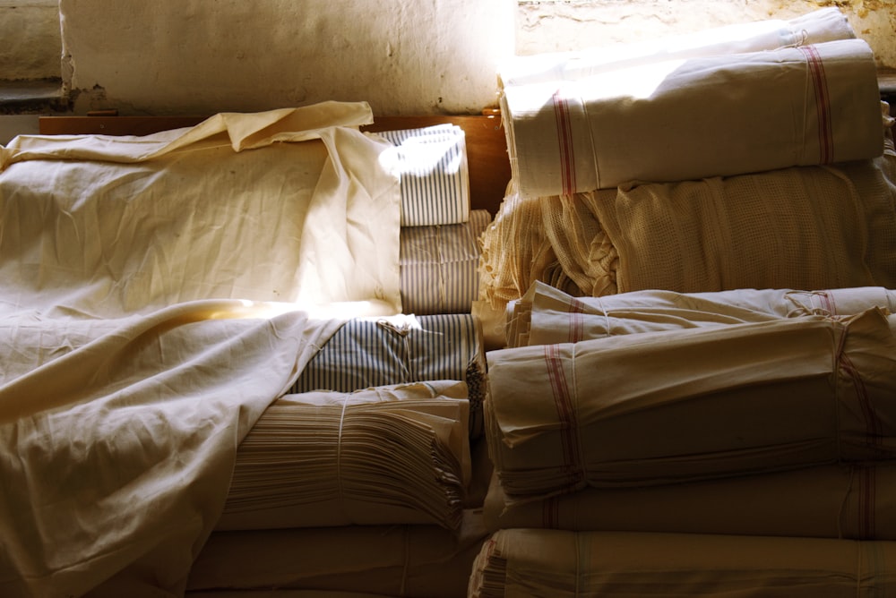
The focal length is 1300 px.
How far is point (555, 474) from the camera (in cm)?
144.7
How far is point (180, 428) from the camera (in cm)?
160.7
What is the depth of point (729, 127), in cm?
177.2
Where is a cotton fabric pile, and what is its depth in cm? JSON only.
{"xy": [693, 109], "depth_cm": 177.0}
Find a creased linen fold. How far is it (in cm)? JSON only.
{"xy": [354, 459], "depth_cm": 159.0}
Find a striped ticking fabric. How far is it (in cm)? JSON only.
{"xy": [400, 356], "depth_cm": 186.4}
